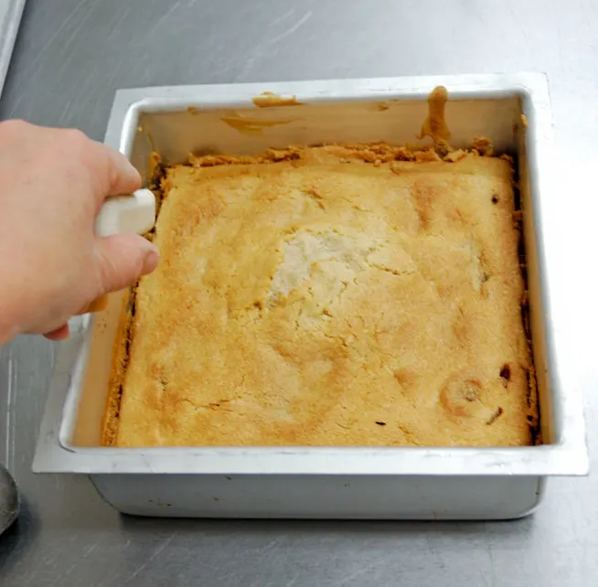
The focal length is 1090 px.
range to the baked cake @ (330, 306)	0.508 m
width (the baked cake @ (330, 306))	0.189 m
